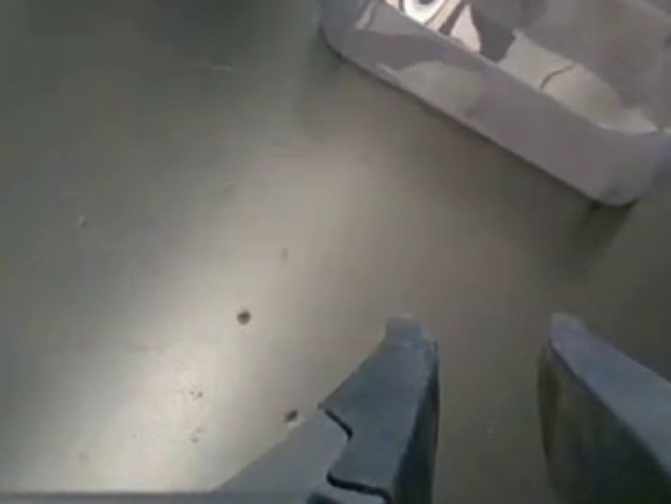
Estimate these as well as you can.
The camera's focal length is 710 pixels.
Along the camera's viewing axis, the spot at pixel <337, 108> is 350 mm out.
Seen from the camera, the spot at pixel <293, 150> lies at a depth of 341 mm.
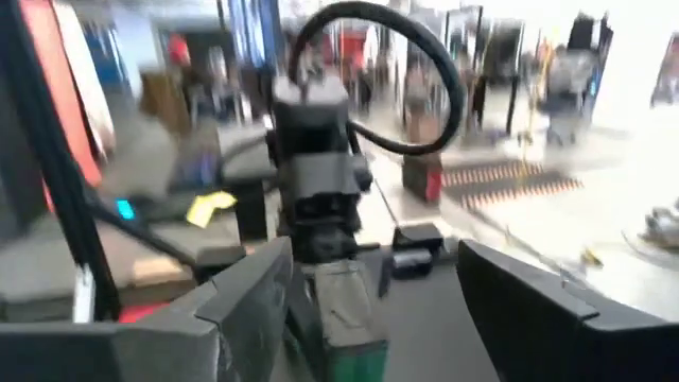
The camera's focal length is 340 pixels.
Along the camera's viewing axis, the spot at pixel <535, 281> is 75 mm out.
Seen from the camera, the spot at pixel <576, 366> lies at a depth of 60 mm.
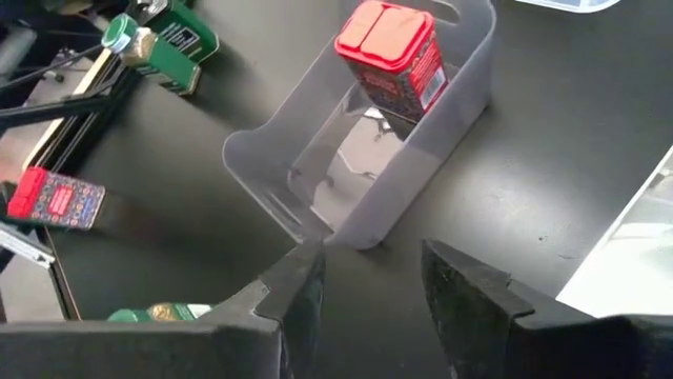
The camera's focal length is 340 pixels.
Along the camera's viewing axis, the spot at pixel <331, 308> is 299 mm out.
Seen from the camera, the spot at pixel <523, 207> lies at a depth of 252 mm.
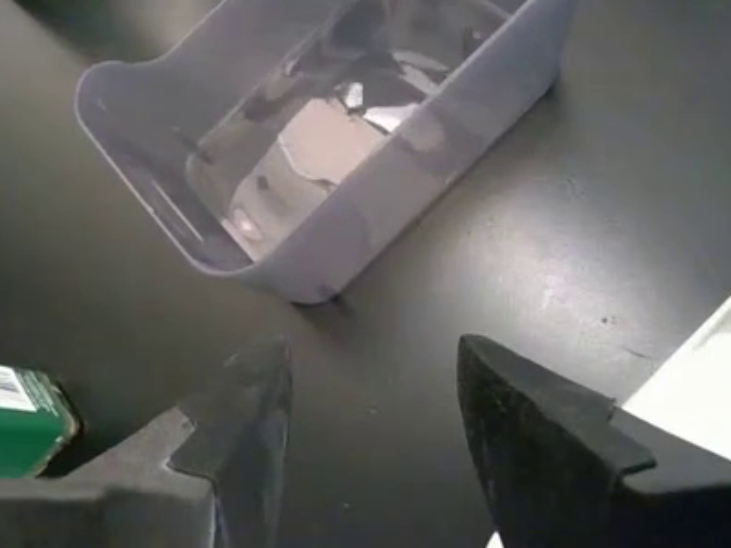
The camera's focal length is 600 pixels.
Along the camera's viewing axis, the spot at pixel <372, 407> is 275 mm out.
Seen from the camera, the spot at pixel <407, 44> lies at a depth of 319 mm.
